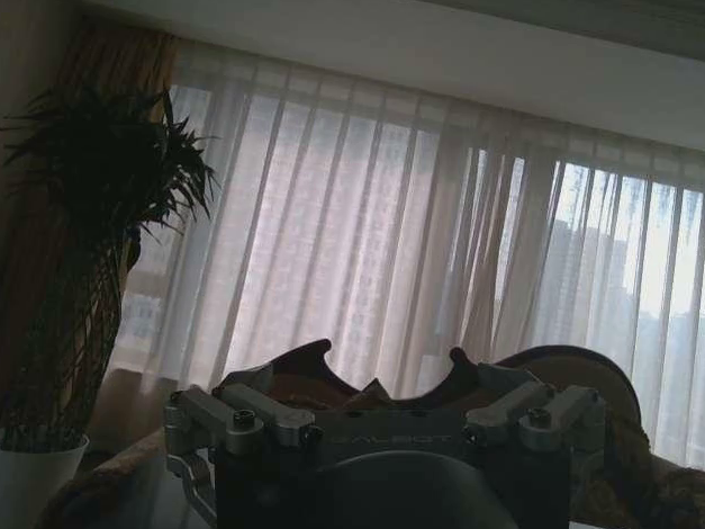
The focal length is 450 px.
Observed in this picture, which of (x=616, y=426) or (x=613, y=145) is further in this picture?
(x=613, y=145)

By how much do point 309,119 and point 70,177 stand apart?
1.298m

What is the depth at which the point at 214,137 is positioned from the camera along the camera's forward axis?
2.454 metres

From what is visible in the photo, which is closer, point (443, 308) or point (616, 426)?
point (616, 426)

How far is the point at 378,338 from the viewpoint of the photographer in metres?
2.385

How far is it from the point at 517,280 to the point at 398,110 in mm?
1172

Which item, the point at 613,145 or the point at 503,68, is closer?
the point at 503,68

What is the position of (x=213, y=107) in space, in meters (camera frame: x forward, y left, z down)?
(2.498, 0.785, -0.883)

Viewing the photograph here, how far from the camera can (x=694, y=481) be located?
1406mm

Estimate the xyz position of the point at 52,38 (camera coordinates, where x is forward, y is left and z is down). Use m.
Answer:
(2.223, 1.505, -1.131)

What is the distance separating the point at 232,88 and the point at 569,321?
2.304 m

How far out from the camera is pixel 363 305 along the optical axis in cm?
240.2

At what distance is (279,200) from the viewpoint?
2.447 meters

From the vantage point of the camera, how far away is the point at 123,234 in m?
1.706

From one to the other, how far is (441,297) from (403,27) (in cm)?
133.1

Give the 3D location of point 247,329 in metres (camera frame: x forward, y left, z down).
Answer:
(2.365, 0.559, 0.347)

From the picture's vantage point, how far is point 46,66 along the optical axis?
2.223 metres

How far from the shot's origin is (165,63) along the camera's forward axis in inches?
93.53

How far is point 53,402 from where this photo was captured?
1723 millimetres

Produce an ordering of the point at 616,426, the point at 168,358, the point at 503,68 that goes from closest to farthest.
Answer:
the point at 616,426 → the point at 503,68 → the point at 168,358

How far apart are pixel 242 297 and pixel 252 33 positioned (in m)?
1.327

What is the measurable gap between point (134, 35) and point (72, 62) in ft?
1.140

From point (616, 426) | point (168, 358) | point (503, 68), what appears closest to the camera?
point (616, 426)
